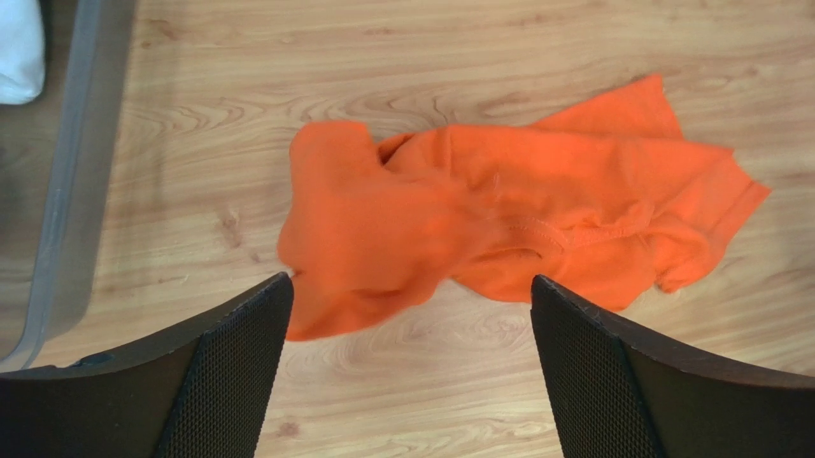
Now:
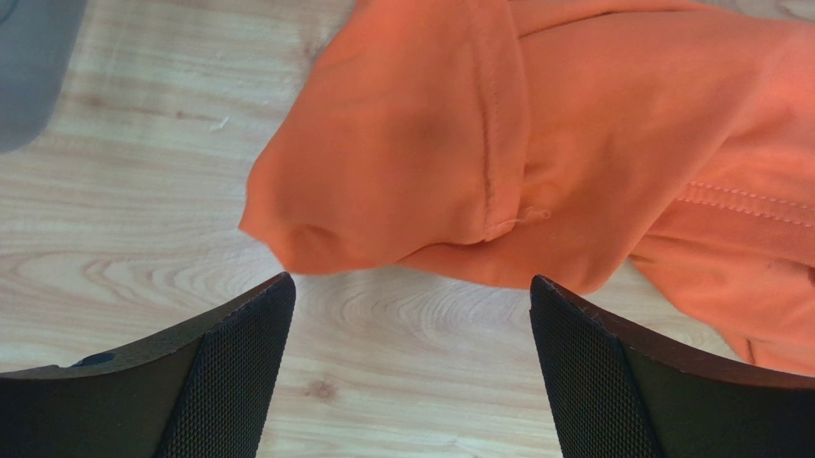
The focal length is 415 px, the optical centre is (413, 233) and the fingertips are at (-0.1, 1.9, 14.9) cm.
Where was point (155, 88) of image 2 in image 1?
[143, 270]
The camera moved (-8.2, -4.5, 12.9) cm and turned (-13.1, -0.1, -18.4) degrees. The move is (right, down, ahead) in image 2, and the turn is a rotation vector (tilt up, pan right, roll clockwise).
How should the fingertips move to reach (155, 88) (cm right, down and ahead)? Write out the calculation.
Same point in image 1: (143, 270)
Lens distortion: small
With the camera's turn undone = (143, 270) rotated by (13.1, 0.1, 18.4) degrees = (154, 86)
Disparity in y = 86 - 88 = -2 px, too small to triangulate
Depth by eye ≈ 19.2 cm
Right of the camera ≈ -12.1 cm
Down from the camera ≈ -6.8 cm
From the fingertips = (right, down, depth) - fingertips = (-12.1, -6.8, 19.2) - (-0.1, 1.9, 14.9) = (-12.0, -8.7, 4.3) cm
Between the fingers? no
